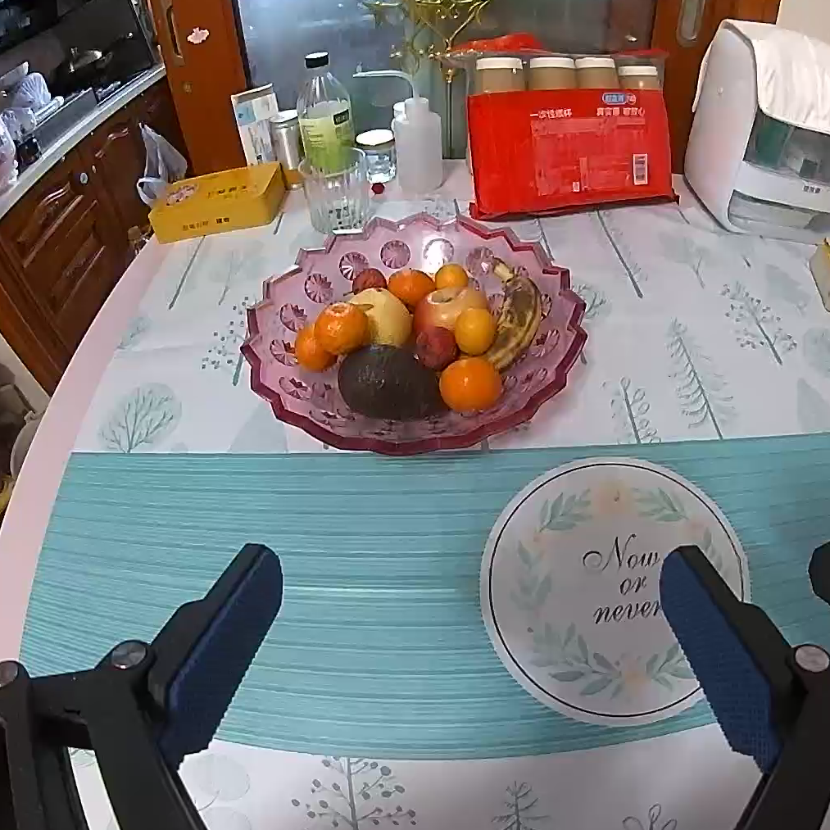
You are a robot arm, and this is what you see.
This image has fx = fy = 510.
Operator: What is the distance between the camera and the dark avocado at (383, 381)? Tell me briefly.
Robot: 36.0 centimeters.
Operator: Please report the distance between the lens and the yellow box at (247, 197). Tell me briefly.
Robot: Maybe 56.2 centimeters.
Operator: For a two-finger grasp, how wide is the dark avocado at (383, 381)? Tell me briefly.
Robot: 7.5 centimeters or so.
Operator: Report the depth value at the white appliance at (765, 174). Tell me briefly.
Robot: Maybe 50.1 centimeters.
